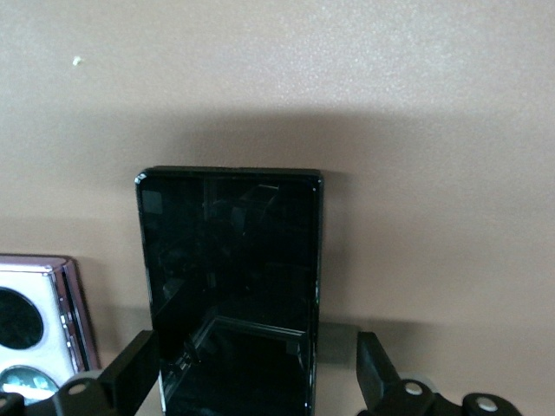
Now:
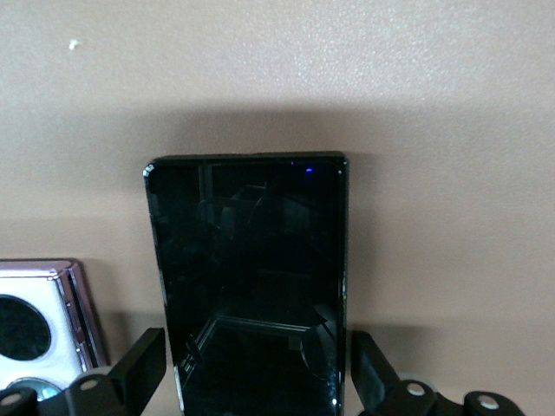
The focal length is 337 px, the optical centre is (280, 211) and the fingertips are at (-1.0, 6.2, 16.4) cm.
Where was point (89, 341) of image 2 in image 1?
[79, 335]
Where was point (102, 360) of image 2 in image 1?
[91, 352]
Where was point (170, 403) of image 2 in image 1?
[153, 397]
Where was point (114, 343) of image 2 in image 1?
[103, 336]
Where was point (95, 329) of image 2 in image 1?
[86, 323]
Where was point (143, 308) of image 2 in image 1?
[131, 305]
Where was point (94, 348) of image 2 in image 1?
[84, 341]
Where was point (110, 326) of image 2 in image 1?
[100, 320]
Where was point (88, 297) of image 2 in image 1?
[80, 293]
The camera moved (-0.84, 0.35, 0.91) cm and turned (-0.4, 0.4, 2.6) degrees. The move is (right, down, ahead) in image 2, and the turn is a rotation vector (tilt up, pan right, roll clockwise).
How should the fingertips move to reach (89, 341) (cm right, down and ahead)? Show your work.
Same point in image 1: (79, 335)
Lens distortion: small
Corrected for the turn = (79, 335) rotated by (0.4, -0.4, -2.6) degrees = (82, 342)
Shift in x = 82 - 89 = -7 px, too small to triangulate
Estimated depth: about 14.5 cm
Right of the camera = (x - centre x) * depth / focal length = (89 - 280) * 14.5 / 337 = -8.2 cm
Down from the camera = (y - centre y) * depth / focal length = (341 - 211) * 14.5 / 337 = 5.6 cm
Offset = (right, down, depth) - fingertips = (-8.2, 5.6, 14.5) - (-1.0, 6.2, 16.4) = (-7.2, -0.6, -1.9) cm
Would closing now pinch that exact spot? no
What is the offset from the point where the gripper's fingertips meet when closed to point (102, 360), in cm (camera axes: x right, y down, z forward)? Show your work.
Same point in image 1: (91, 352)
Lens distortion: small
Corrected for the turn = (91, 352) rotated by (0.4, -0.4, -2.6) degrees = (95, 358)
Shift in x = 95 - 102 = -7 px, too small to triangulate
Estimated depth: about 15.4 cm
Right of the camera = (x - centre x) * depth / focal length = (102 - 280) * 15.4 / 337 = -8.1 cm
Down from the camera = (y - centre y) * depth / focal length = (360 - 211) * 15.4 / 337 = 6.8 cm
Offset = (right, down, depth) - fingertips = (-8.1, 6.8, 15.4) - (-1.0, 6.2, 16.4) = (-7.1, 0.6, -1.0) cm
Would closing now pinch that exact spot? no
